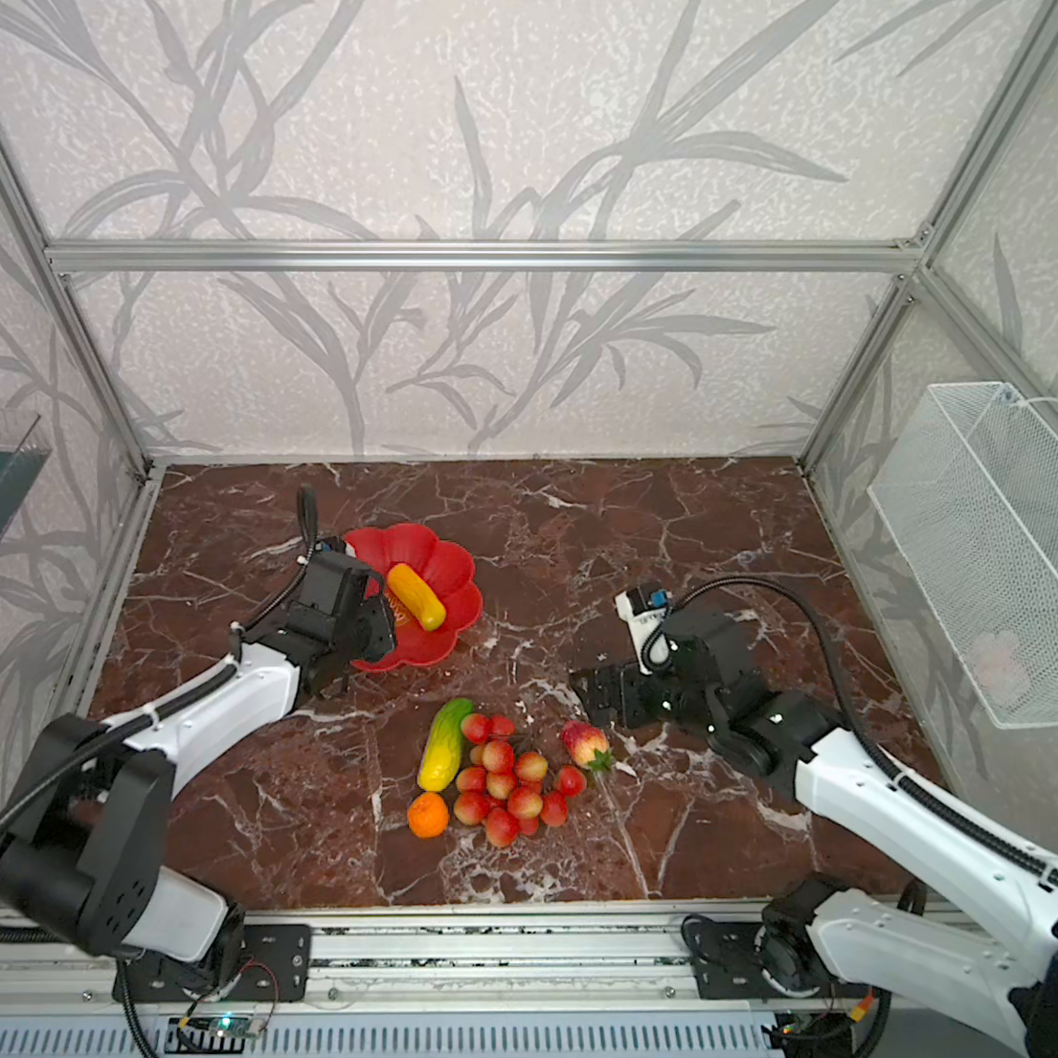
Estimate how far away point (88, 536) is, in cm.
113.6
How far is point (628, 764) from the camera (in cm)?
90.1
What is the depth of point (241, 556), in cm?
110.9
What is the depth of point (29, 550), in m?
0.98
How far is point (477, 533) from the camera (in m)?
1.14
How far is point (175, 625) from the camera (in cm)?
103.0
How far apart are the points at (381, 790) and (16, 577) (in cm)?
55.9
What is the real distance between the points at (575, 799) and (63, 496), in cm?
84.4
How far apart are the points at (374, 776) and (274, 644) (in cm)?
32.6
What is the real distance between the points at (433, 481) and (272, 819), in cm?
59.4
